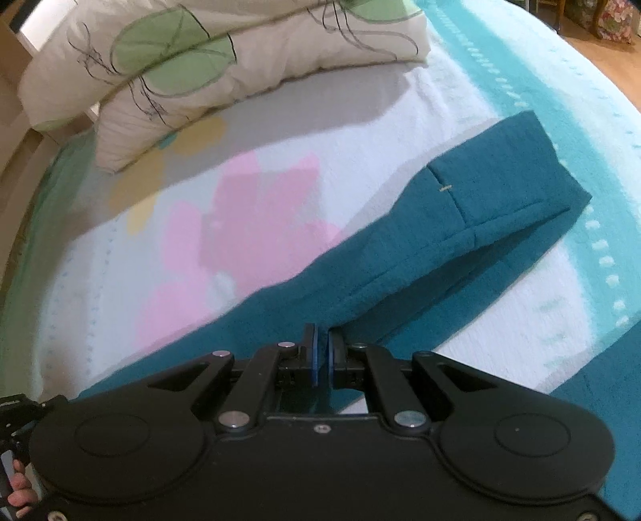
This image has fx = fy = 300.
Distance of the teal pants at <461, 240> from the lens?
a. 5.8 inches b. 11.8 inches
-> a
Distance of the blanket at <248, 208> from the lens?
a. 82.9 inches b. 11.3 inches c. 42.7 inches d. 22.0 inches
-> b
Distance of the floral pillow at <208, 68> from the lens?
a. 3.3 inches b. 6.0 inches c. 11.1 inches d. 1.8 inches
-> c
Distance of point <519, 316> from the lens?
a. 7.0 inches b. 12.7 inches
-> a
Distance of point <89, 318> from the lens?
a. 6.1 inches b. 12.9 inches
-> b
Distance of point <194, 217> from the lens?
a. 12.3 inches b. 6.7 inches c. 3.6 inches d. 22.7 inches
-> a
